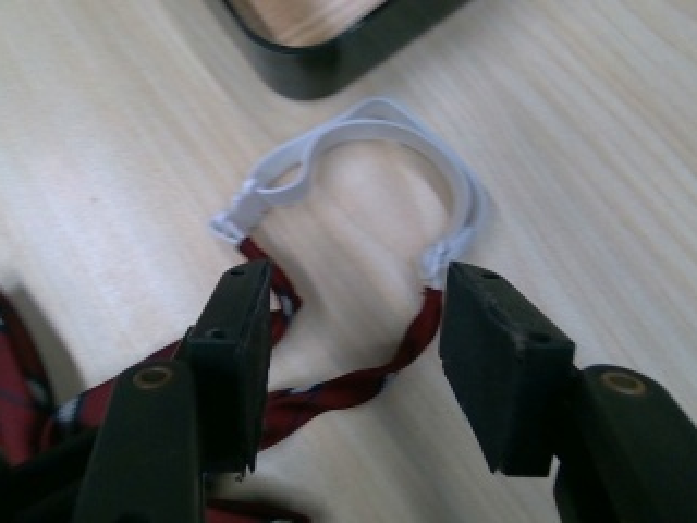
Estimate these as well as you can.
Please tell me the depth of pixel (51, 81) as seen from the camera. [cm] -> Seen from the camera, pixel (51, 81) lies at a depth of 15.2 cm.
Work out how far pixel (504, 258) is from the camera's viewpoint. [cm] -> The range from the camera to pixel (504, 258) is 14.9 cm.
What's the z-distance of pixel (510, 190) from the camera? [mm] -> Seen from the camera, pixel (510, 190) lies at a depth of 152 mm.
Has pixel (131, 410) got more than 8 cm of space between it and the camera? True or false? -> False
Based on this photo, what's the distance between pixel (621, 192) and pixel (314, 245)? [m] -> Going straight from pixel (621, 192) to pixel (314, 245) covers 0.096 m.
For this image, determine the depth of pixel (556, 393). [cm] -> The camera sees pixel (556, 393) at a depth of 7.3 cm.
